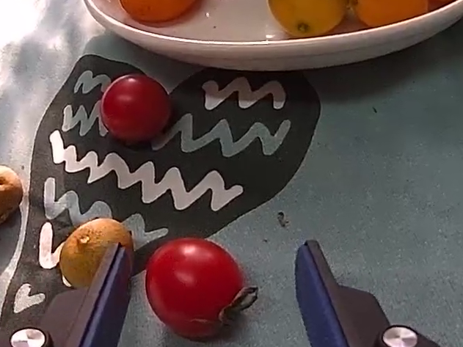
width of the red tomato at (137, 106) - 3 centimetres
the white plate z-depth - 23 centimetres
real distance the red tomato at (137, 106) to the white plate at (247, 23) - 8 centimetres
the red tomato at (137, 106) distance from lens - 19 centimetres
